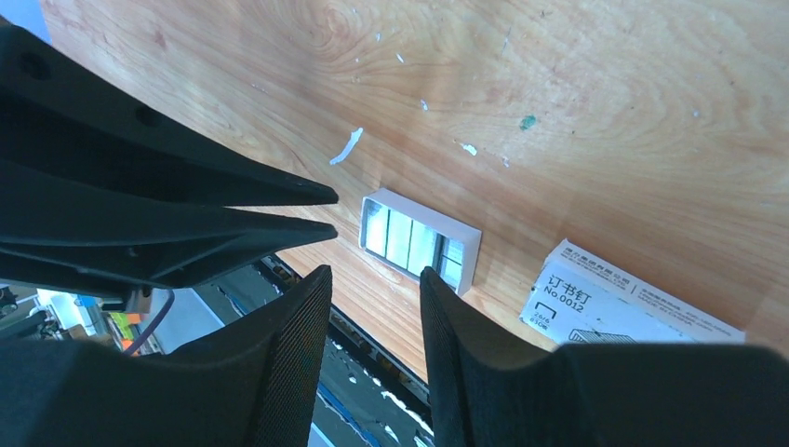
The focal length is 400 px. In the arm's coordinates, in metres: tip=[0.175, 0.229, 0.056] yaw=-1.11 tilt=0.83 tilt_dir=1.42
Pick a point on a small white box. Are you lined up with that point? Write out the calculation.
Small white box: at (418, 239)
Going straight down, the gripper lands at: (424, 245)
Offset right in the picture ≈ -0.004 m
Offset up in the picture ≈ 0.002 m
Picture right, in the arm's axes = (cos(yaw), sin(yaw)) = (cos(-1.11), sin(-1.11)) = (0.445, -0.896)
Picture up, in the arm's axes = (-sin(yaw), cos(yaw)) = (0.896, 0.445)
Move = offset right × picture right + offset up × picture up = -0.004 × (0.445, -0.896) + 0.002 × (0.896, 0.445) = (0.000, 0.004) m
Target = tip + move = (0.175, 0.229) + (0.000, 0.004) = (0.175, 0.233) m
Distance to move = √(0.000² + 0.004²) = 0.004 m
Lined up (within 0.02 m)? 0.004 < 0.02, so yes
